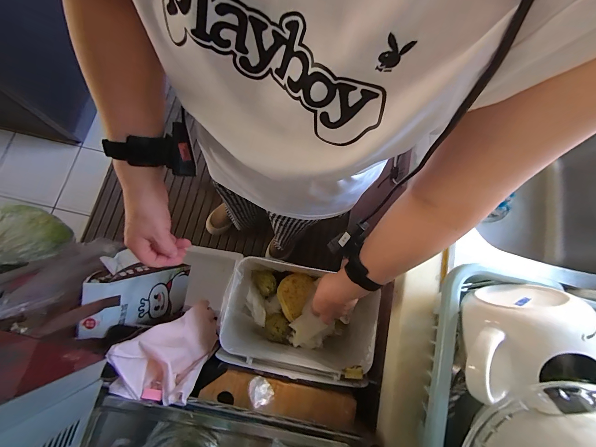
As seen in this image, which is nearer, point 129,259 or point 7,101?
point 129,259

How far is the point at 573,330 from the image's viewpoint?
9.66 inches

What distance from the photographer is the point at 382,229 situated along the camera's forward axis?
38.1cm

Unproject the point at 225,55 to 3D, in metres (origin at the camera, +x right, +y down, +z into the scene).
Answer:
(-0.056, -0.130, 0.217)

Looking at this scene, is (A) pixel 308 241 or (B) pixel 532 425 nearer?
(B) pixel 532 425

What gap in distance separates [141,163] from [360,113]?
10.98 inches

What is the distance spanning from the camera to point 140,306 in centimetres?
63.3

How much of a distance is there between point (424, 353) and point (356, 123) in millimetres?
375

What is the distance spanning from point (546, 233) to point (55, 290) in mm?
1149

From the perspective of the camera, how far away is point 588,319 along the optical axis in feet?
0.817

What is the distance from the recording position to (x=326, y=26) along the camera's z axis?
170 millimetres

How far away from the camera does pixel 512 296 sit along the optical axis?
1.001 feet

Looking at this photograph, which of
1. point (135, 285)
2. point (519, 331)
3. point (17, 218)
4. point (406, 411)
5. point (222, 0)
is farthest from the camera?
point (17, 218)

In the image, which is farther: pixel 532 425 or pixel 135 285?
pixel 135 285

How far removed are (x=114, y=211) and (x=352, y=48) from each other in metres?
1.322

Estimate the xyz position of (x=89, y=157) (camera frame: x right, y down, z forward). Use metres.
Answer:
(-0.938, -0.298, 1.258)

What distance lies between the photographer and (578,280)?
19.21 inches

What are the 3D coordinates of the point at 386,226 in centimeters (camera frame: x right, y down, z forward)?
(12.0, 0.4, 37.6)

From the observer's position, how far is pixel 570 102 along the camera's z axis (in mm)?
162

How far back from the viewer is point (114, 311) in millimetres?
577

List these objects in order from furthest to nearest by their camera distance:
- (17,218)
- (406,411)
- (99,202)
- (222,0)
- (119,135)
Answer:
(99,202)
(17,218)
(406,411)
(119,135)
(222,0)

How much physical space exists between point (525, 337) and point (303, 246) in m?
1.025

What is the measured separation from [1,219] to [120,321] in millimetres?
395
